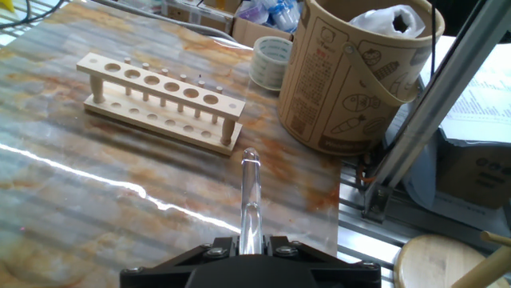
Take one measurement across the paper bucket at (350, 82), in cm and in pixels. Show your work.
Real span ≈ 19.3 cm
Opposite edges: (291, 54), (417, 87)
Span in pixels = √((417 - 291)² + (87 - 54)²) = 130 px
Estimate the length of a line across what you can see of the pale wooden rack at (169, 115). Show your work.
Real span ≈ 23.3 cm
Opposite edges: (90, 78), (241, 126)
Span in pixels = √((241 - 90)² + (126 - 78)²) = 158 px
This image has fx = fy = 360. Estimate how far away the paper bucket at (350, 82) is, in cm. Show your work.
Depth = focal length · real span / span in pixels = 360 · 19.3 / 130 = 53.4 cm
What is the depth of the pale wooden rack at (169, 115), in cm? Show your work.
Depth = focal length · real span / span in pixels = 360 · 23.3 / 158 = 53.1 cm
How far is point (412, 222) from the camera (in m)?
0.536
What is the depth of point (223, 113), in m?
0.495
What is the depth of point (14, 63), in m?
0.597
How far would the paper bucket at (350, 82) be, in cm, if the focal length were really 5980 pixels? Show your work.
Depth = focal length · real span / span in pixels = 5980 · 19.3 / 130 = 887.8 cm
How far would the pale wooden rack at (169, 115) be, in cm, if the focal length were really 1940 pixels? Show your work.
Depth = focal length · real span / span in pixels = 1940 · 23.3 / 158 = 286.1 cm
